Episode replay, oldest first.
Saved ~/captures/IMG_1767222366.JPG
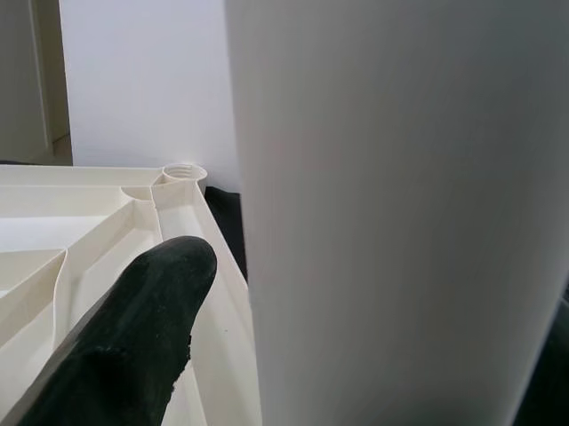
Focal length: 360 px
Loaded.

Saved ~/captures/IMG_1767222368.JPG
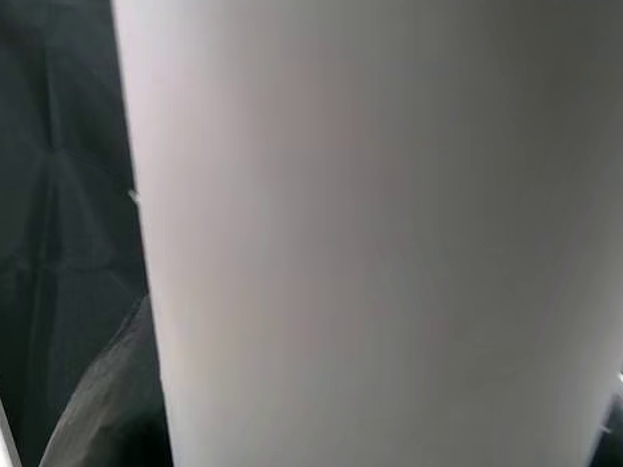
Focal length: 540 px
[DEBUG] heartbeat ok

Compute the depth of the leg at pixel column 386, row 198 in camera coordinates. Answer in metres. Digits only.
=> 0.048
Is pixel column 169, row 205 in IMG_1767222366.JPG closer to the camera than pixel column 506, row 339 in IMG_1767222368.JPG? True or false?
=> false
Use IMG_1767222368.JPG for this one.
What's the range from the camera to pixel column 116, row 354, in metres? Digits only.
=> 0.065
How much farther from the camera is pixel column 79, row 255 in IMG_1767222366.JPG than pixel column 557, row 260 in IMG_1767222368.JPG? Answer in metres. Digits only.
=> 0.261
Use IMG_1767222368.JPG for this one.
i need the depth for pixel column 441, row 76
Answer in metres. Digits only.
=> 0.044
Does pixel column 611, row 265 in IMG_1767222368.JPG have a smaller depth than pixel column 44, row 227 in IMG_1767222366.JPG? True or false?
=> true
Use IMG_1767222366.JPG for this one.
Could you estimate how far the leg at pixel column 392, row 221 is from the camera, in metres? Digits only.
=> 0.050
